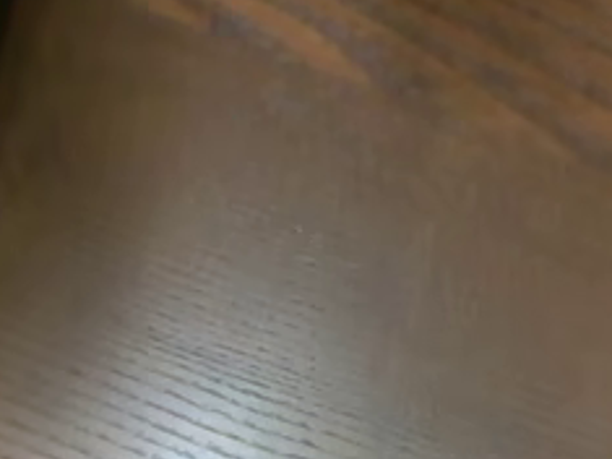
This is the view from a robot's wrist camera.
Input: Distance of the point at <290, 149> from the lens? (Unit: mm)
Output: 296
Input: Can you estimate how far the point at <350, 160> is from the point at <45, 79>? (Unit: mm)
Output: 107
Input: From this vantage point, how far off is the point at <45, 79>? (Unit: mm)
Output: 302
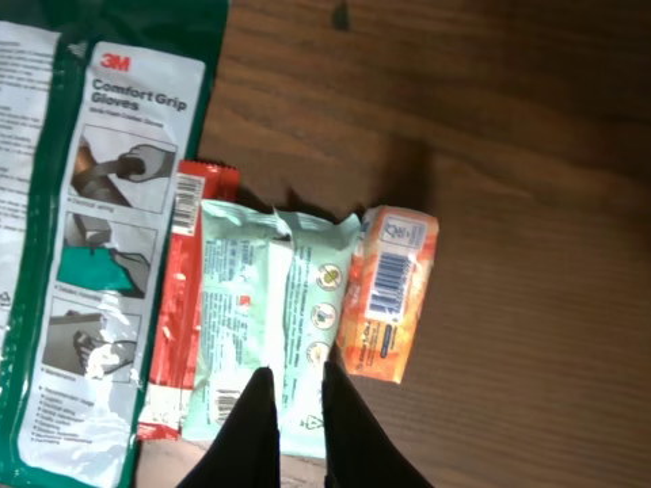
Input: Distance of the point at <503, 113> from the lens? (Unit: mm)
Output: 238
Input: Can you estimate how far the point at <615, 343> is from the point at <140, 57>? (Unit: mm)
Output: 294
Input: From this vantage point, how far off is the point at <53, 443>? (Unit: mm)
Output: 231
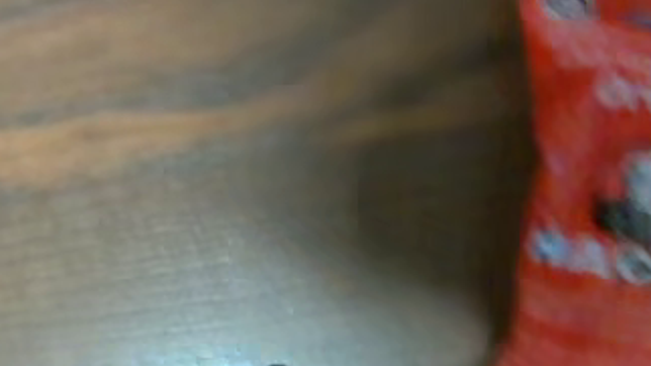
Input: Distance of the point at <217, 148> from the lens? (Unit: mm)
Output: 158
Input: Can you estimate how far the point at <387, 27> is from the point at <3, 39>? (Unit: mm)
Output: 99
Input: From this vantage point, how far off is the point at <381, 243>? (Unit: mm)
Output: 154
